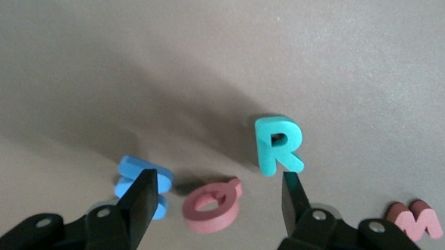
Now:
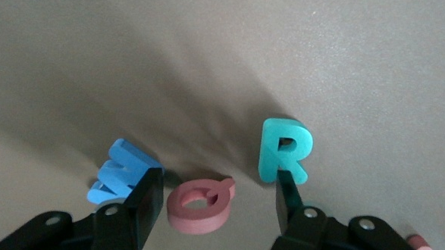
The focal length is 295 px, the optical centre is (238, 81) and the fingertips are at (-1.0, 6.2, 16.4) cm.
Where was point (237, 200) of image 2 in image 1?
[245, 197]
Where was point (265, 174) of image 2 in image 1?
[266, 169]
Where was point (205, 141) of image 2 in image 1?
[205, 145]
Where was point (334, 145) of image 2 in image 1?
[323, 131]
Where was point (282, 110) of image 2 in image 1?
[269, 109]
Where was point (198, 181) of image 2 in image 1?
[208, 186]
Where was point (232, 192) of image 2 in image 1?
[239, 190]
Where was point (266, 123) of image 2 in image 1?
[257, 123]
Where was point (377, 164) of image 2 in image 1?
[366, 142]
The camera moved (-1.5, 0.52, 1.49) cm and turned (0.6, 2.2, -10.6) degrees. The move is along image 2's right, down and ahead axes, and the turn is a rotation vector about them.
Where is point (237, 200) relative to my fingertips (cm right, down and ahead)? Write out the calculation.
In image 1: (245, 197)
Lens distortion: small
Without the rotation = (245, 197) rotated by (-0.6, -2.2, 10.6) degrees = (212, 199)
Shift in x = 212 − 237 = -25 px
Pixels from centre = 212 − 238 = -26 px
Depth = (focal length × move right − pixels from centre × move ahead) ÷ shift = (295 × (-1.5) − (-26) × 1.49) ÷ (-25) = (-442.5 − (-38.74)) ÷ (-25) = -403.76 ÷ (-25) = 16.2 cm
Right of the camera = (x − centre x) × depth ÷ focal length = (237 − 238) × 16.2 ÷ 295 = -0.1 cm
Down from the camera = (y − centre y) × depth ÷ focal length = (200 − 81) × 16.2 ÷ 295 = 6.5 cm
Offset = (right, down, depth) − fingertips = (-0.1, 6.5, 16.2) − (-1.0, 6.2, 16.4) = (0.9, 0.3, -0.2) cm
If I closed now, would that point be between the fingertips? yes
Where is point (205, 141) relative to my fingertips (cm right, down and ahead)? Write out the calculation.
In image 1: (205, 145)
Lens distortion: small
Without the rotation = (205, 145) rotated by (-0.6, -2.2, 10.6) degrees = (182, 140)
Shift in x = 182 − 205 = -23 px
Pixels from centre = 182 − 238 = -56 px
Depth = (focal length × move right − pixels from centre × move ahead) ÷ shift = (295 × (-1.5) − (-56) × 1.49) ÷ (-23) = (-442.5 − (-83.44)) ÷ (-23) = -359.06 ÷ (-23) = 15.6 cm
Right of the camera = (x − centre x) × depth ÷ focal length = (205 − 238) × 15.6 ÷ 295 = -1.7 cm
Down from the camera = (y − centre y) × depth ÷ focal length = (141 − 81) × 15.6 ÷ 295 = 3.2 cm
Offset = (right, down, depth) − fingertips = (-1.7, 3.2, 15.6) − (-1.0, 6.2, 16.4) = (-0.7, -3.0, -0.8) cm
If I closed now, would that point be between the fingertips? no
